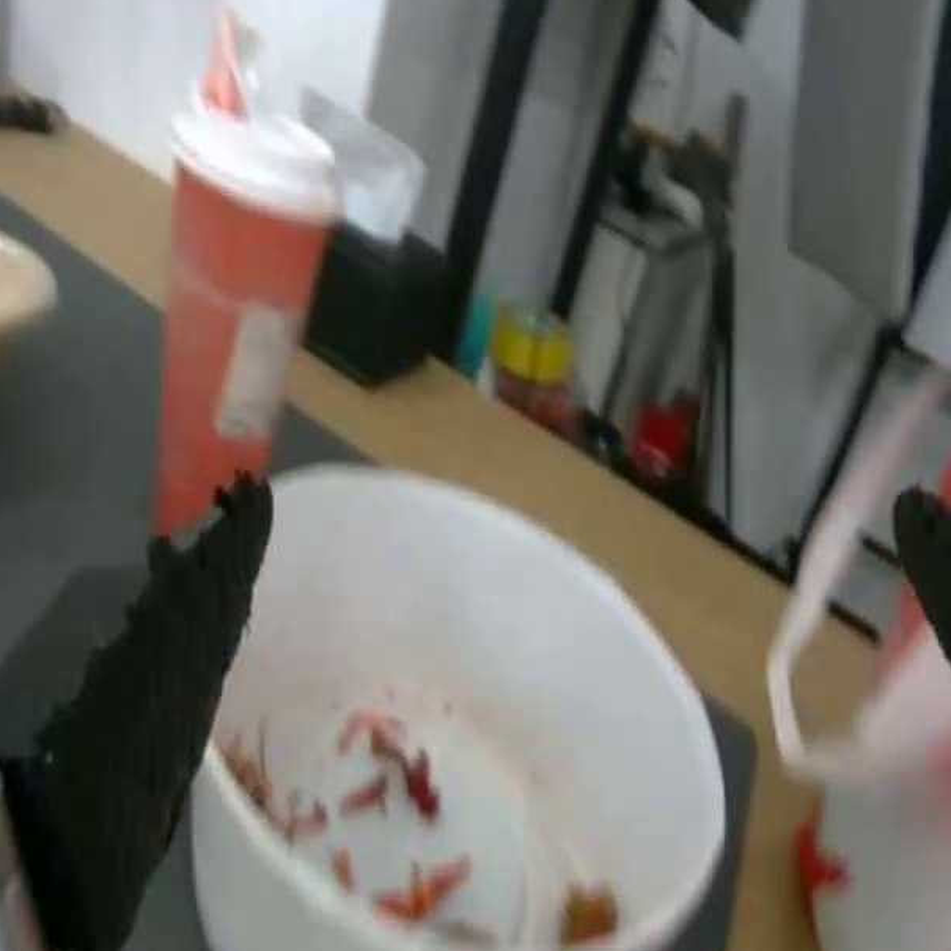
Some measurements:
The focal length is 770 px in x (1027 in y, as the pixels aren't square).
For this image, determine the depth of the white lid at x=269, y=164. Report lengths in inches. 14.2
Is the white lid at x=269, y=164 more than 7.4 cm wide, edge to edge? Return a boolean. False
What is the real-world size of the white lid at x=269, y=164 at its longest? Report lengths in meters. 0.074
